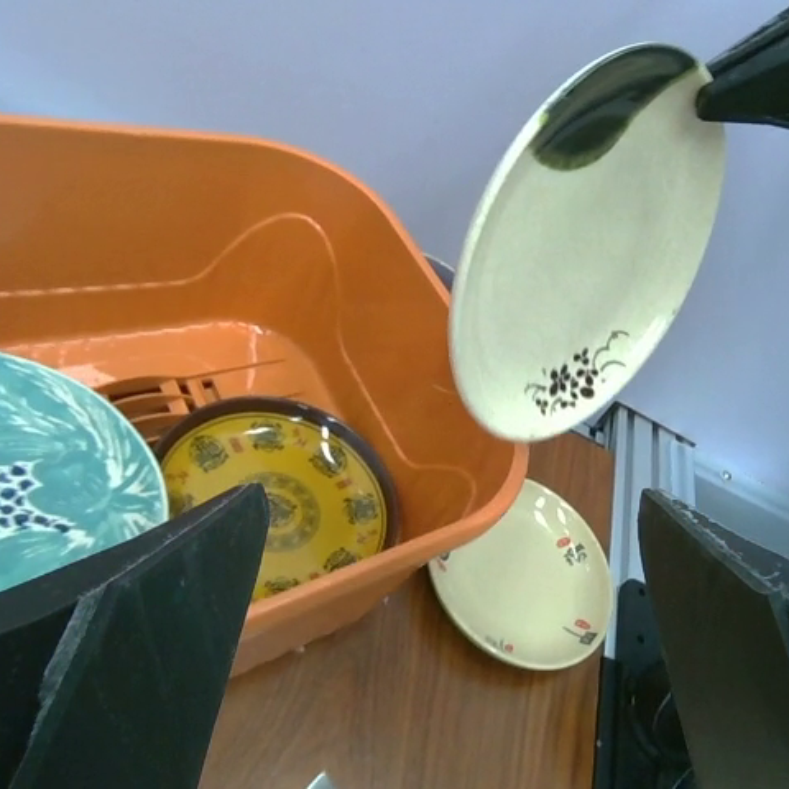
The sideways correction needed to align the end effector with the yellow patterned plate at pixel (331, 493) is 9.0cm to the left.
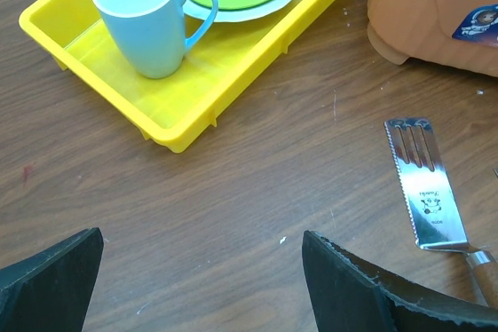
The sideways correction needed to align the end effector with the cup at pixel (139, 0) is 7.0cm to the left.
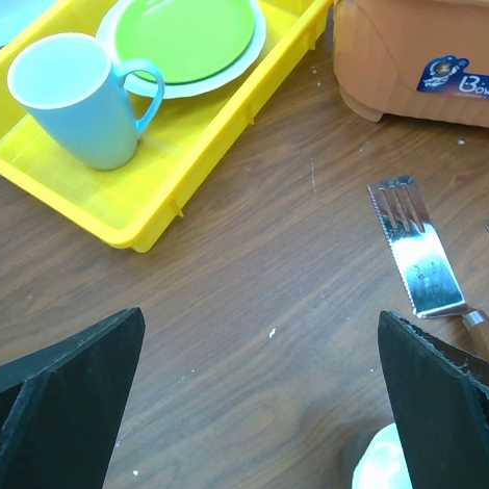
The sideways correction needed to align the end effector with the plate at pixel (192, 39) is 8.3cm to the left.
